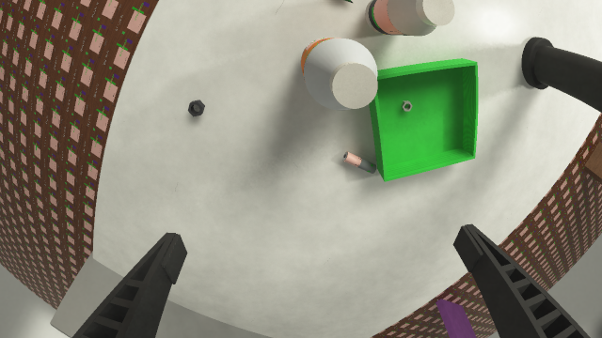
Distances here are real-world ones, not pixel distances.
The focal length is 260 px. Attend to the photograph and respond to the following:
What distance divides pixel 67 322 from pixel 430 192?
0.790 metres

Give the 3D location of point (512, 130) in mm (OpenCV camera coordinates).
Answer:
(371, -69, 343)

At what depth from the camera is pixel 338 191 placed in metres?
0.390

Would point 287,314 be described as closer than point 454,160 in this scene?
No

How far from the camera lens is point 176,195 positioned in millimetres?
388

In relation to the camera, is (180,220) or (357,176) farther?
(180,220)

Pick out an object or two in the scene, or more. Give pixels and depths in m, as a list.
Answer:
- nut [409,106]: 0.319 m
- battery [359,162]: 0.351 m
- bottle [344,79]: 0.153 m
- tray [429,117]: 0.331 m

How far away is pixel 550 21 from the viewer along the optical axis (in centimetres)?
24.0

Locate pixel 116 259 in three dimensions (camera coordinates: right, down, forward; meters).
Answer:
(-0.440, 0.216, 0.476)

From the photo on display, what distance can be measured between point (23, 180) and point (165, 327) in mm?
1855

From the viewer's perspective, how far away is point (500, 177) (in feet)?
1.283

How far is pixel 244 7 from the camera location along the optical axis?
0.260 meters

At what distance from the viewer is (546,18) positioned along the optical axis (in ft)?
0.783

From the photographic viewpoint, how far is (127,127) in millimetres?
326

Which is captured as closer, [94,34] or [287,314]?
[287,314]

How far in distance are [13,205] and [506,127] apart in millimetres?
3025

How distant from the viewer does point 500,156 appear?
14.49 inches

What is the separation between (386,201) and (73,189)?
170.0 cm
